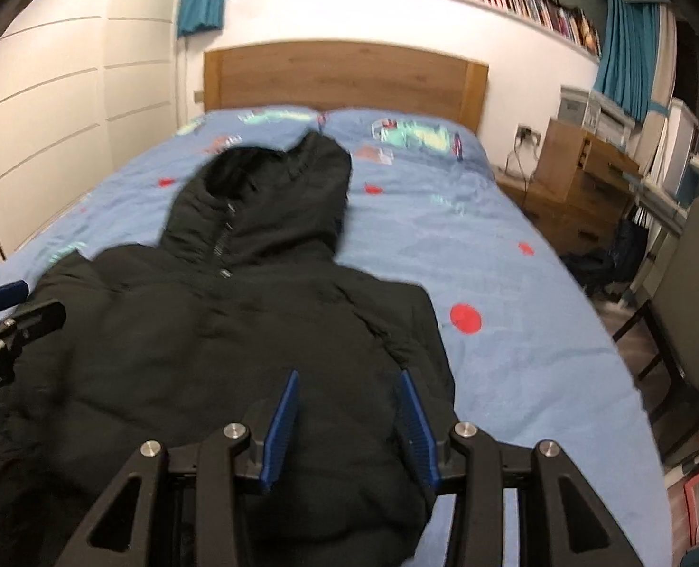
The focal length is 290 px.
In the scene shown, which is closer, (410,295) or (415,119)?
(410,295)

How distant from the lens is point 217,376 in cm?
14.0

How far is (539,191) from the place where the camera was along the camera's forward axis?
48.77 inches

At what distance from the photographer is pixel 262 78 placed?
1303 millimetres

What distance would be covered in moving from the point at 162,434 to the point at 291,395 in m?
0.08

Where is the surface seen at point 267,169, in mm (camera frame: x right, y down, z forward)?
(-155, -220, 514)

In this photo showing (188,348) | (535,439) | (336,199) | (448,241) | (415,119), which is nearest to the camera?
(188,348)

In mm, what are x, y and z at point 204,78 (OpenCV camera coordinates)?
(-875, -1265, 1284)

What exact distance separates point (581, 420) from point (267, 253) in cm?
43.2

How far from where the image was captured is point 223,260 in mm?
340

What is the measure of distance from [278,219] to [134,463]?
336 mm

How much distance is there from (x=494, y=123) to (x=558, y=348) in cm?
153.7

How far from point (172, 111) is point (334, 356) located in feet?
6.79

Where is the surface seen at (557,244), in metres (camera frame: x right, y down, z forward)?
(1.151, -0.234, 1.310)

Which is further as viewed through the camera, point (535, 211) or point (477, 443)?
point (535, 211)

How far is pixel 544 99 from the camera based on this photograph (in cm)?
116.6

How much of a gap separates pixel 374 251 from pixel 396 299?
0.20m

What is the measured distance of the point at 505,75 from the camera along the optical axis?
114.3 centimetres

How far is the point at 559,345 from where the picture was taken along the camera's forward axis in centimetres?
32.1

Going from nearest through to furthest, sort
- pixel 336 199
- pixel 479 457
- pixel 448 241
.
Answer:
pixel 479 457 < pixel 336 199 < pixel 448 241

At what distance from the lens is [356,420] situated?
0.450ft

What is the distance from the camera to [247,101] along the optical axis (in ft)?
4.55
